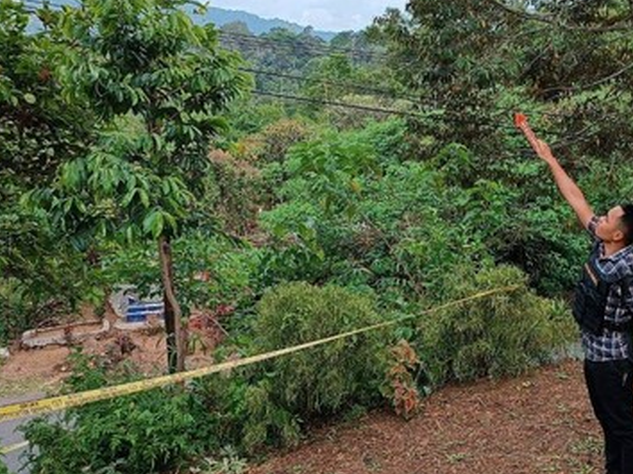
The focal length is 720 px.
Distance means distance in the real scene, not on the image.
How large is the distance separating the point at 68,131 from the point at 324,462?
7.94 feet

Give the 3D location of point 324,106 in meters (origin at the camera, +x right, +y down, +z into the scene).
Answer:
(0.38, -5.39, 30.00)

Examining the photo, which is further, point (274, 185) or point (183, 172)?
point (274, 185)

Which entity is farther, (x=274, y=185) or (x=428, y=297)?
(x=274, y=185)

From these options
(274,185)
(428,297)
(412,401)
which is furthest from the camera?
(274,185)

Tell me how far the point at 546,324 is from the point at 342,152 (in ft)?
7.79

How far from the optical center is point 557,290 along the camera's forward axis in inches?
403

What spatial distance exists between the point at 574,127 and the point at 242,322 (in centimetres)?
622

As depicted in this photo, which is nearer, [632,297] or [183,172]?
[632,297]

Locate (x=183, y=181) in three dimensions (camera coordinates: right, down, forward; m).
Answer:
(-0.73, -0.31, 4.19)

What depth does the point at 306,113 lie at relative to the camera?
3116 cm

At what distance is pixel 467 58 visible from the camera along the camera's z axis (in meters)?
9.20

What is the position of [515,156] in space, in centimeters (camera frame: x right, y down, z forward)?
(285, -115, 1008)

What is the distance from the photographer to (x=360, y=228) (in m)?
6.61

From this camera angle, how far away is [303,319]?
4.69m

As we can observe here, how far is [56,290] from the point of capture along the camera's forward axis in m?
4.47

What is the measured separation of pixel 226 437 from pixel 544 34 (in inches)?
272

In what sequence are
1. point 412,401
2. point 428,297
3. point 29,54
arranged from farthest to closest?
point 428,297
point 412,401
point 29,54

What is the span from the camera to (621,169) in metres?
10.2

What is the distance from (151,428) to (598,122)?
7.54 metres

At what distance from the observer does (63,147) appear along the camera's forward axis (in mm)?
4336

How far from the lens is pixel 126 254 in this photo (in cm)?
518

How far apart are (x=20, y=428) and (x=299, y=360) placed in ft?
5.65
